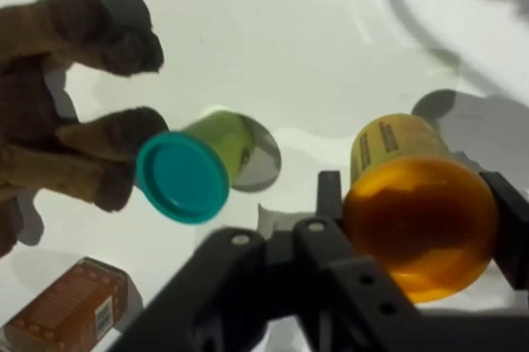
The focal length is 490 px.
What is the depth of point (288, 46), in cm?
26.7
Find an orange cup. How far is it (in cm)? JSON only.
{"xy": [418, 203], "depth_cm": 14.6}
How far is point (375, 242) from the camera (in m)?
0.150
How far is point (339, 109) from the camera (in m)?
0.273
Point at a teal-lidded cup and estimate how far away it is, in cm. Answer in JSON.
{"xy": [193, 160], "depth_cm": 25.1}
